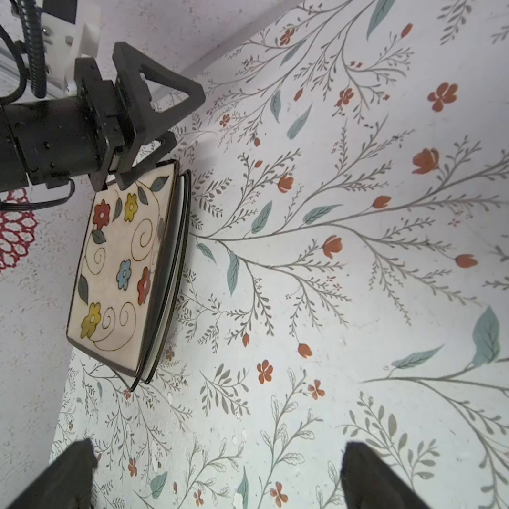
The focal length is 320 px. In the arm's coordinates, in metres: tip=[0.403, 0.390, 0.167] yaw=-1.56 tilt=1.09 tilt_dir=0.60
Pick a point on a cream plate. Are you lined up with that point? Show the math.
Cream plate: at (112, 267)
Where the gripper would land if it went straight down: (396, 434)
Error right in the picture ~ -0.289 m
Error up in the picture ~ 0.171 m
Picture right, in the arm's axes = (cos(yaw), sin(yaw)) = (cos(-1.56), sin(-1.56)) = (0.011, -1.000)
Picture up, in the arm's axes = (-sin(yaw), cos(yaw)) = (1.000, 0.011)
Move = error right * picture right + error up * picture up = -0.289 * (0.011, -1.000) + 0.171 * (1.000, 0.011) = (0.168, 0.291) m
Target = tip + move = (0.403, 0.390) + (0.168, 0.291) = (0.571, 0.681) m
Length of the move = sqrt(0.168**2 + 0.291**2) = 0.336 m
Lined up (within 0.02 m)? 0.336 >= 0.02, so no
